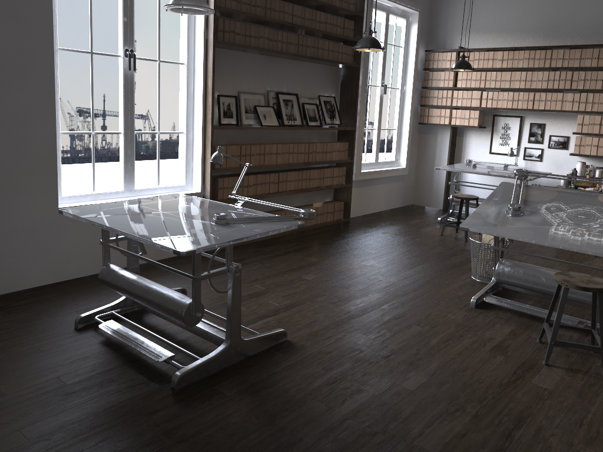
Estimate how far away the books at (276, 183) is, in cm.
606.4
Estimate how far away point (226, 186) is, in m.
5.449
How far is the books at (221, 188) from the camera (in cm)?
542.6
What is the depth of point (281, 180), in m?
6.090
